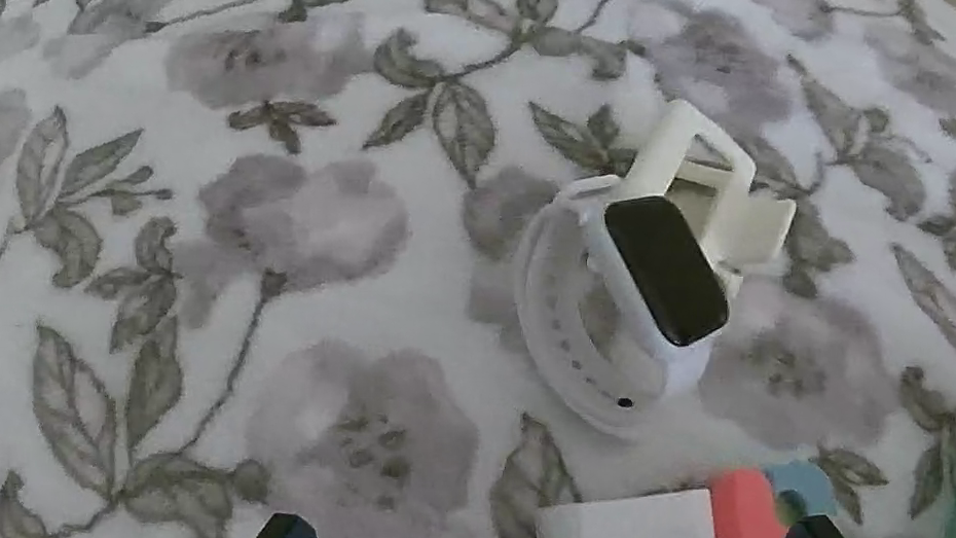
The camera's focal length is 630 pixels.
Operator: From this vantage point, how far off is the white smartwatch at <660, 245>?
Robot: Estimated at 5.8 inches.
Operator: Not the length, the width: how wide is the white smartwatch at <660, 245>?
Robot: Roughly 2.0 inches.
